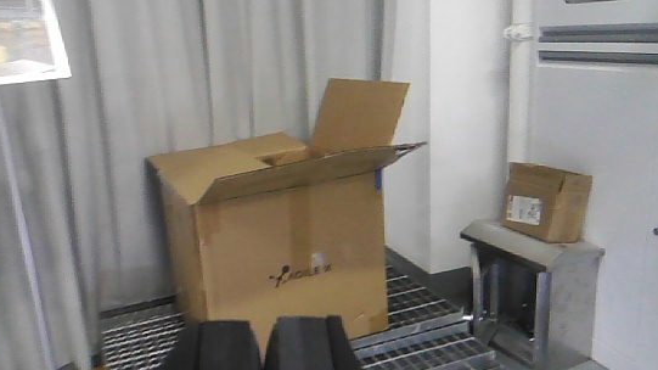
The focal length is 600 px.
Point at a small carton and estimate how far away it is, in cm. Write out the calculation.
Position in the image: (546, 200)
Endpoints: (538, 238), (552, 168)
Apparent span = sqrt((552 - 538)^2 + (238 - 168)^2) = 71 px
True span ≈ 20.5 cm
Distance from the camera = focal length * true span / apparent span = 600 * 20.5 / 71 = 173.2 cm
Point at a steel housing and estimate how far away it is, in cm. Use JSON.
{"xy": [526, 295], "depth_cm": 175.5}
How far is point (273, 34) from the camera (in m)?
1.962
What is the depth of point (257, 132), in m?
2.045
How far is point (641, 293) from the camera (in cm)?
160.6
